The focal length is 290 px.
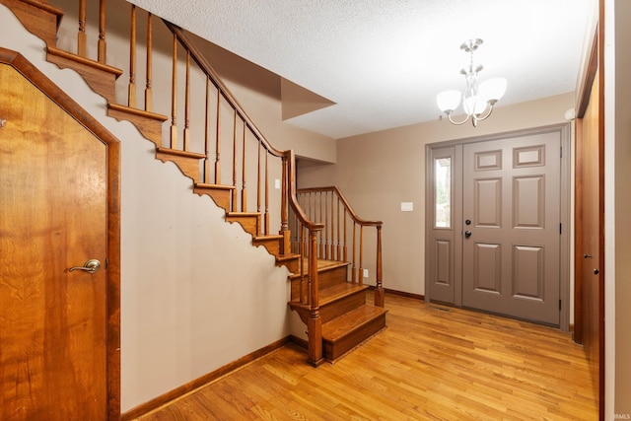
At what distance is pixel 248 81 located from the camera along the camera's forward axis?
353cm

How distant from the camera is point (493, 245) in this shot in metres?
3.32

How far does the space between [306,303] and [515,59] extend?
2612 millimetres

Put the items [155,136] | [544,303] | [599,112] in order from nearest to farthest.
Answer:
[599,112]
[155,136]
[544,303]

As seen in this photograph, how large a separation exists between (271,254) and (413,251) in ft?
7.32

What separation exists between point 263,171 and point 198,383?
8.12ft

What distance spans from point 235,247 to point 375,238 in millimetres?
2505

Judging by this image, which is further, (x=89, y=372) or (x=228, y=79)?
(x=228, y=79)

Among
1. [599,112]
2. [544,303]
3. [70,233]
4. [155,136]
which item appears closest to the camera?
[599,112]

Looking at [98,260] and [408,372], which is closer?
[98,260]

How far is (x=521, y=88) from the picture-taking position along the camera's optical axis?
2748mm

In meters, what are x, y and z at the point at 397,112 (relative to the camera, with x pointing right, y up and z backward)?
(0.98, 1.16, -3.41)

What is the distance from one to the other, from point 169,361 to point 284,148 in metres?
2.75

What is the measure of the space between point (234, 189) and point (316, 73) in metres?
1.24

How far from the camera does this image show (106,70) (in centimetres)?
158

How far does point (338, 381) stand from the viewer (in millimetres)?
2041

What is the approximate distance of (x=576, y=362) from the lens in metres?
2.29

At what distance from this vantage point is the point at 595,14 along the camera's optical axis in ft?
4.83

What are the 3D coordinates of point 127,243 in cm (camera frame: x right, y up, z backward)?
(-109, -19, -166)

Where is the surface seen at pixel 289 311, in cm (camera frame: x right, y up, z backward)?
(-24, -91, -260)

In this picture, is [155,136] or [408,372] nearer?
[155,136]

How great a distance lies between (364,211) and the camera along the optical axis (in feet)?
14.3

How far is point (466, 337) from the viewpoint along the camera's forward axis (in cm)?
274
